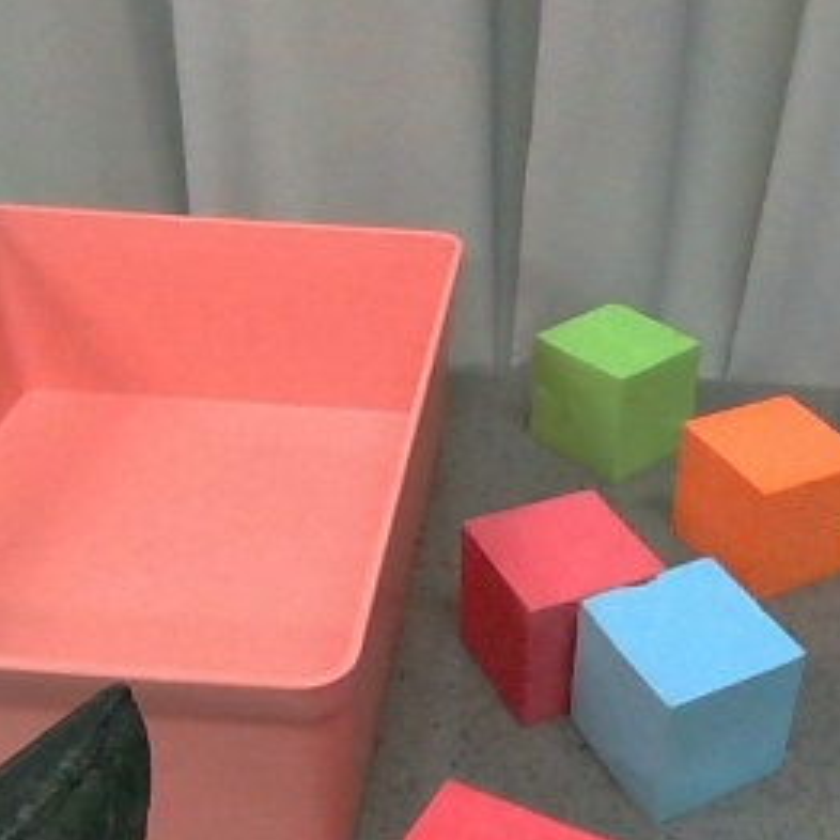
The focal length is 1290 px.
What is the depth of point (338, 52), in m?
0.643
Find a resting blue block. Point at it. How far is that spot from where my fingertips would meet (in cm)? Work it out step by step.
Where the fingertips would meet: at (686, 736), depth ≈ 10.2 cm
Resting blue block: at (681, 674), depth ≈ 42.8 cm
Forward = object depth - fingertip depth = 42.8 - 10.2 = 32.6 cm
Right of the fingertips ≈ 3.1 cm
Down from the fingertips ≈ 3.9 cm
Straight-line distance = sqrt(forward^2 + right^2 + down^2) = sqrt(32.6^2 + 3.1^2 + 3.9^2) = 33.0 cm
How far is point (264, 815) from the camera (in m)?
0.389
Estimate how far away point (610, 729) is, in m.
0.459
